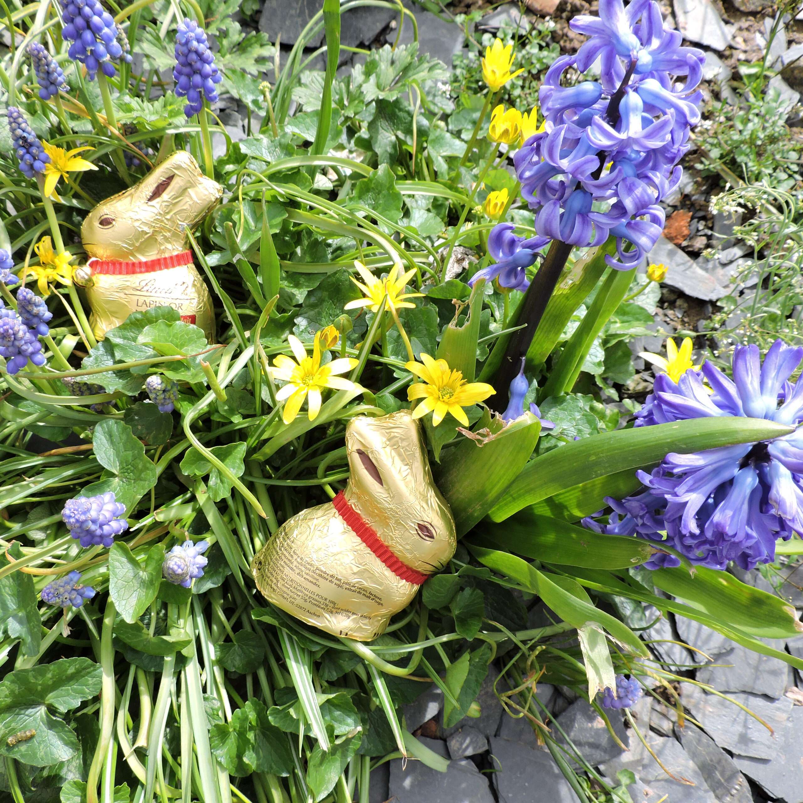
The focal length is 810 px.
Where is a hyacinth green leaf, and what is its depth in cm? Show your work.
Position in the image: (624, 455)
Edges: (492, 508), (793, 429)
Apparent span = sqrt((793 - 492)**2 + (508 - 429)**2) = 311 px
True span ~ 12.6 cm
Depth = focal length * true span / apparent span = 810 * 12.6 / 311 = 32.8 cm
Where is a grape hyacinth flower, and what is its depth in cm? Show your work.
Position in the image: (194, 67)
Edges: (189, 19), (198, 112)
Apparent span = sqrt((198 - 189)**2 + (112 - 19)**2) = 93 px
True span ~ 4.4 cm
Depth = focal length * true span / apparent span = 810 * 4.4 / 93 = 38.3 cm
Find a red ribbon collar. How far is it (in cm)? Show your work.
Position in the image: (140, 264)
Edges: (92, 268), (192, 259)
Apparent span = sqrt((192 - 92)**2 + (268 - 259)**2) = 100 px
True span ~ 5.0 cm
Depth = focal length * true span / apparent span = 810 * 5.0 / 100 = 40.5 cm
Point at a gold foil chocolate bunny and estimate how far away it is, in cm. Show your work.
Position in the image: (362, 536)
Edges: (307, 623), (420, 432)
Apparent span = sqrt((420 - 307)**2 + (623 - 432)**2) = 222 px
True span ~ 10.2 cm
Depth = focal length * true span / apparent span = 810 * 10.2 / 222 = 37.2 cm
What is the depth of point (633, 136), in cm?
29.6
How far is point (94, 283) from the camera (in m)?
0.401
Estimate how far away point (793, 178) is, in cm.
57.3
